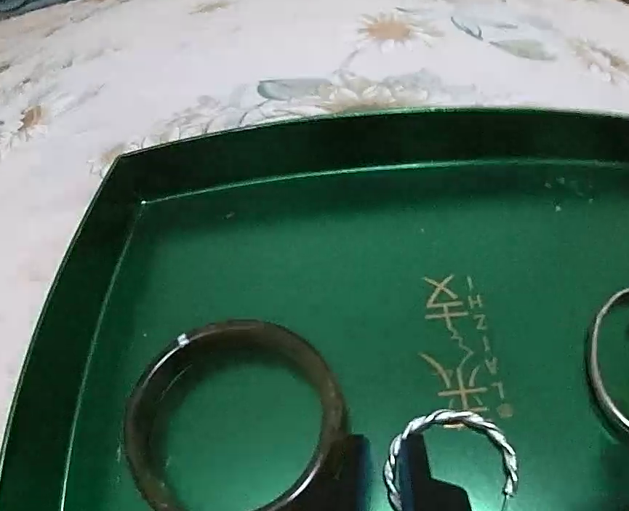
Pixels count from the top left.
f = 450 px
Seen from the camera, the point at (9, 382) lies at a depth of 16.1 cm.
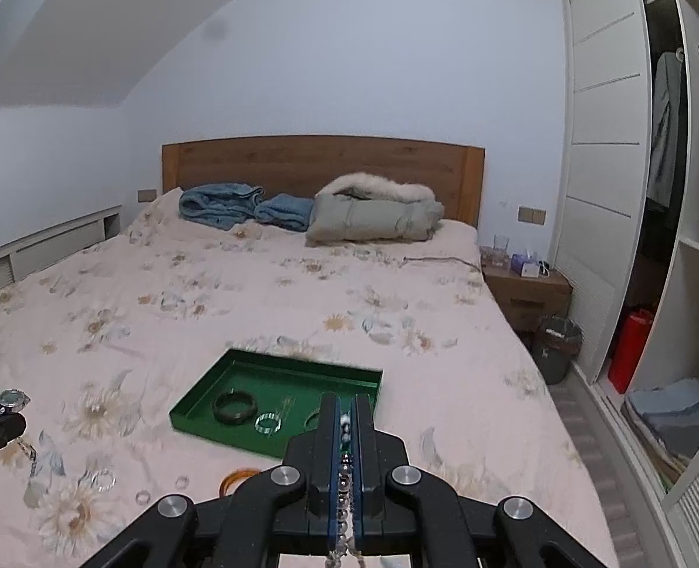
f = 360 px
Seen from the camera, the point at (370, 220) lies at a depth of 144.5 cm.
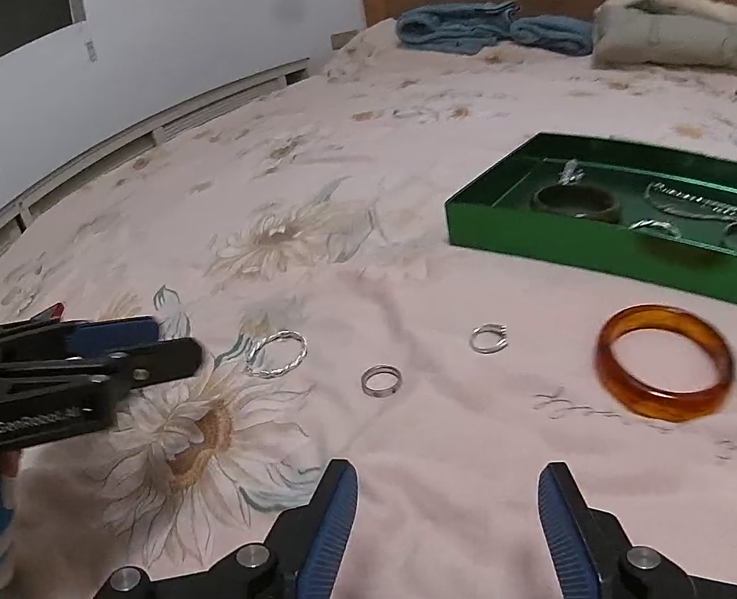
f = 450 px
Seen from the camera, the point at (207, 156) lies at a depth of 86.2 cm.
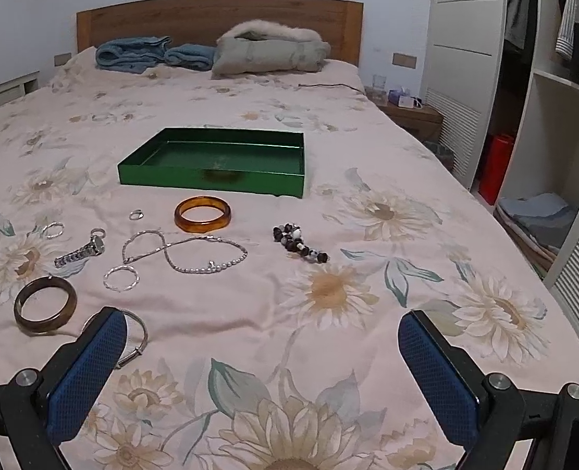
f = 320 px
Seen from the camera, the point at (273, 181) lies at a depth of 46.7 cm.
